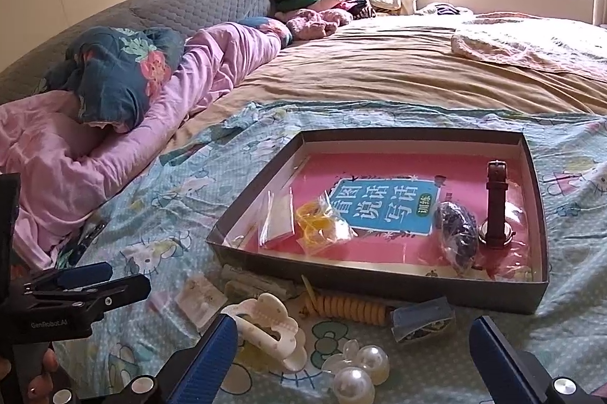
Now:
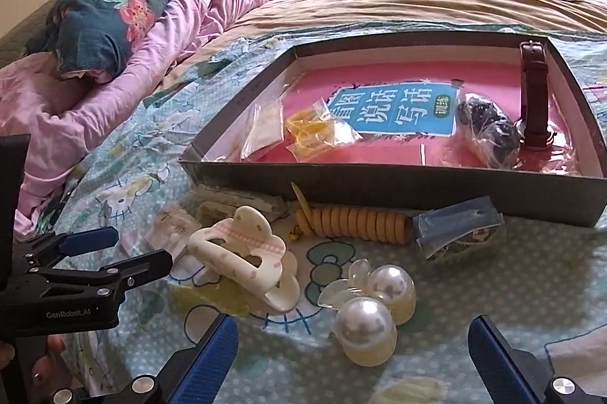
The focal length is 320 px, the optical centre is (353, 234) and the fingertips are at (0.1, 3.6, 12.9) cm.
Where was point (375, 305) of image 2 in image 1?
[360, 372]
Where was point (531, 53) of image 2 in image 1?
[495, 173]
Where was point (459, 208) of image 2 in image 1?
[424, 305]
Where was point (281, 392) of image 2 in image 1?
out of view
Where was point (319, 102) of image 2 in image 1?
[323, 195]
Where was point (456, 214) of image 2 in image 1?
[421, 310]
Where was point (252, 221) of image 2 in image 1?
[273, 305]
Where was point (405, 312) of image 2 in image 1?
[381, 376]
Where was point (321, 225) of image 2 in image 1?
[323, 309]
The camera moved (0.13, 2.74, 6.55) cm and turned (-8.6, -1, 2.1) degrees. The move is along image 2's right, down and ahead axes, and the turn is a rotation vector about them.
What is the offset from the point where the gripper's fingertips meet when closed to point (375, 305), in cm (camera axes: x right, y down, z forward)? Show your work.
Same point in image 1: (360, 372)
Lens distortion: too large to triangulate
Depth by eye ≈ 12.7 cm
Right of the camera = (x − centre x) × depth / focal length = (375 − 353) × 12.7 / 320 = 0.9 cm
Down from the camera = (y − centre y) × depth / focal length = (305 − 234) × 12.7 / 320 = 2.8 cm
Offset = (right, down, depth) − fingertips = (0.9, 2.8, 12.7) − (0.1, 3.6, 12.9) = (0.8, -0.8, -0.2) cm
Would the fingertips close on that exact spot? yes
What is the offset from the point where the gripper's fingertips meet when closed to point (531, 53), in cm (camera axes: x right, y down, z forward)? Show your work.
Same point in image 1: (495, 173)
Lens distortion: too large to triangulate
Depth by eye ≈ 15.4 cm
Right of the camera ≈ 11.2 cm
Down from the camera ≈ -11.4 cm
Offset = (right, down, depth) − fingertips = (11.2, -11.4, 15.4) − (0.1, 3.6, 12.9) = (11.1, -15.0, 2.5) cm
Would the fingertips close on that exact spot? no
